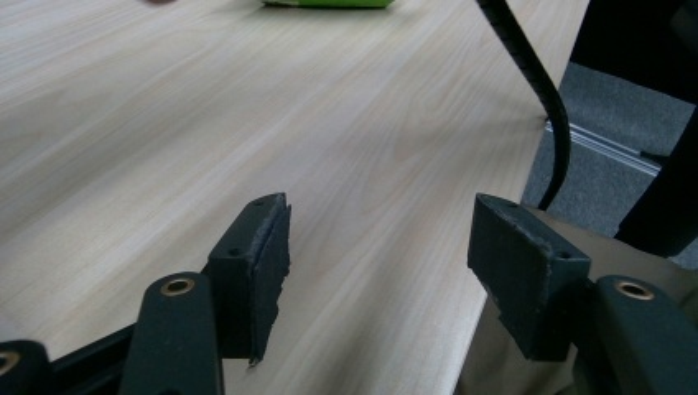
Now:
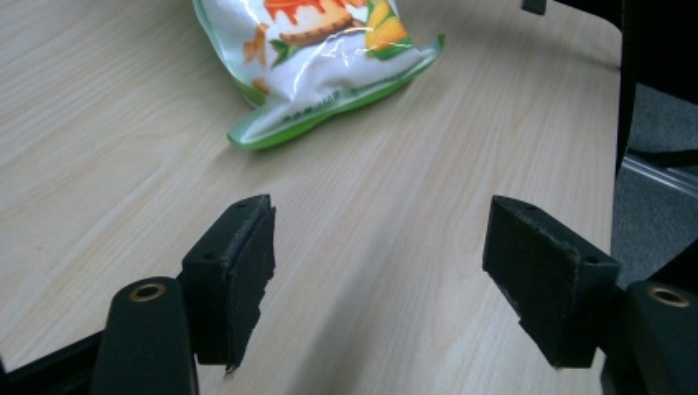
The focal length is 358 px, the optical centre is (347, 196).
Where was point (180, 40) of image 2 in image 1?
out of view
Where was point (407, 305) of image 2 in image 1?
[378, 132]
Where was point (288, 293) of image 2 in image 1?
[291, 118]
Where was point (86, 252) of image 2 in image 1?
[151, 86]
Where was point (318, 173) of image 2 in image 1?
[320, 58]
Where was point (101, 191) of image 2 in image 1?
[162, 57]
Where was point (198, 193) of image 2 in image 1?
[231, 62]
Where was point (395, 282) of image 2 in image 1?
[371, 119]
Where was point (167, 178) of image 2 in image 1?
[209, 53]
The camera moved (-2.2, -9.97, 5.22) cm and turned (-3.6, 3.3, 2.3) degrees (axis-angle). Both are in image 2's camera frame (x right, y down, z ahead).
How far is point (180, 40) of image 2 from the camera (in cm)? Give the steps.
In image 1: out of view, so can't triangulate
Estimated depth ≈ 23.7 cm
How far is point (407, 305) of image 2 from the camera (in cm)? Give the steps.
In image 1: (378, 132)
Lens distortion: small
With the camera's turn undone = (378, 132) rotated by (3.6, -3.3, -2.3) degrees = (355, 108)
Parallax in y = 108 - 305 = -197 px
Pixels from centre = 108 - 196 = -88 px
Depth = (focal length * move down - pixels from centre * move ahead) / parallax = (358 * (-9.97) - (-88) * 5.22) / (-197) = (-3569.26 - (-459.36)) / (-197) = -3109.9 / (-197) = 15.8 cm
